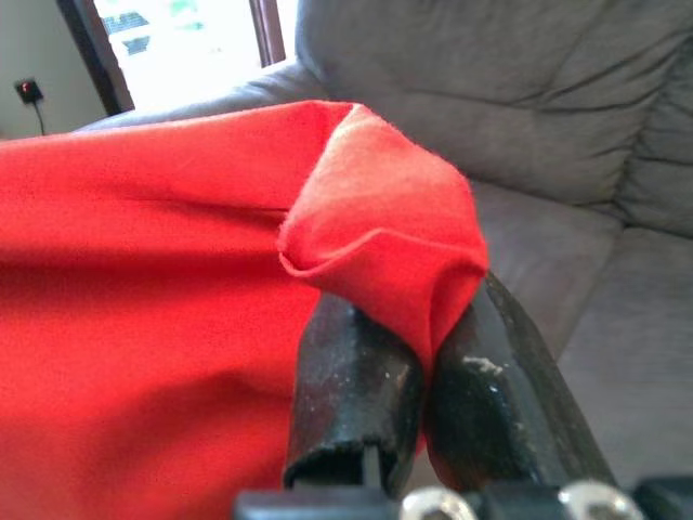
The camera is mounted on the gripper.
the spot at <182, 310> depth (from camera): 9.7 cm
the spot at <92, 360> to the spot at <589, 120> straight line: 70.5 cm
greater camera distance (the spot at <92, 360>, the spot at <625, 311>): the spot at <625, 311>
depth to the spot at <665, 455>: 35.4 cm
the spot at <187, 312> observed depth: 9.7 cm
sensor-to-spot at <657, 327> distance: 45.4 cm
distance camera to the spot at <589, 120>: 63.1 cm
